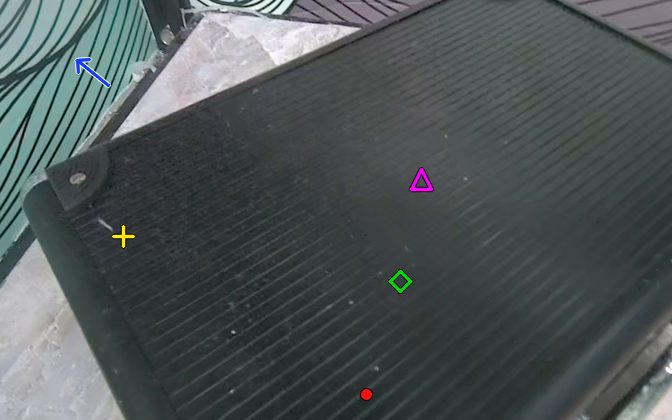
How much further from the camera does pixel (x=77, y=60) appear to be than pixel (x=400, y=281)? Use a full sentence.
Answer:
Subtracting the depth of pixel (x=400, y=281) from that of pixel (x=77, y=60) gives 22.6 centimetres.
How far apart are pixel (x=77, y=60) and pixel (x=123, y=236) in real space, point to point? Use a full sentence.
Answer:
The vector from pixel (x=77, y=60) to pixel (x=123, y=236) has a length of 26.3 centimetres.
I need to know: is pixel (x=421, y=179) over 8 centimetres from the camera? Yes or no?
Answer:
Yes.
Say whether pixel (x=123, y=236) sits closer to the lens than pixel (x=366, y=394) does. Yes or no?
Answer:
No.
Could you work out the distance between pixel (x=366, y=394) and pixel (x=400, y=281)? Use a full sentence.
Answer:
The distance separating pixel (x=366, y=394) and pixel (x=400, y=281) is roughly 4.0 centimetres.
